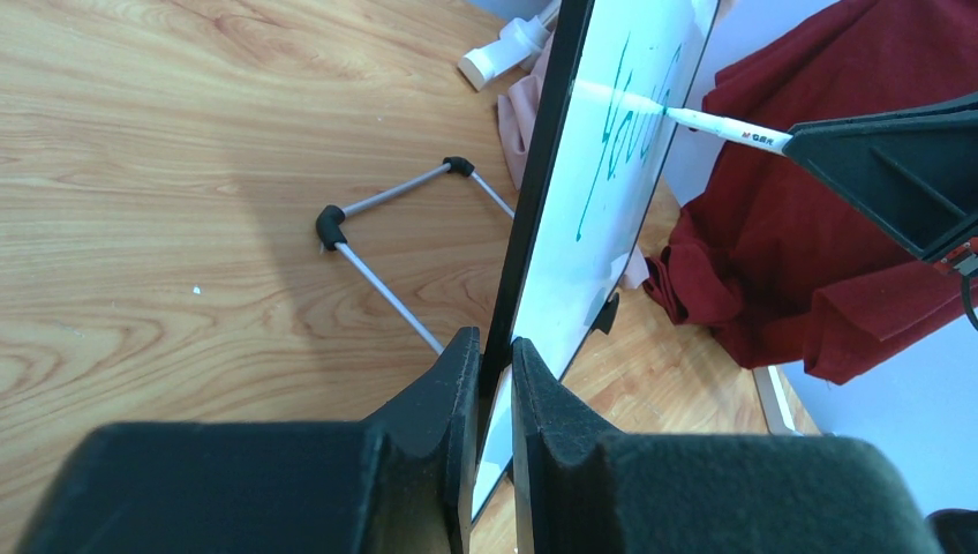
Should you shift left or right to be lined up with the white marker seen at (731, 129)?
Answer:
right
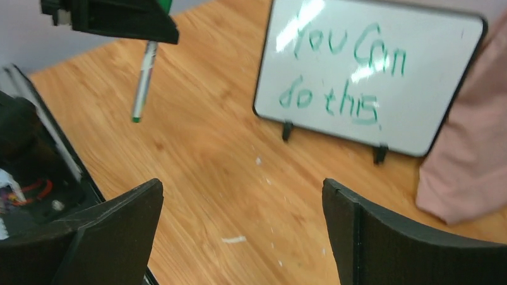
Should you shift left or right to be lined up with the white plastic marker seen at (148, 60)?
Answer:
left
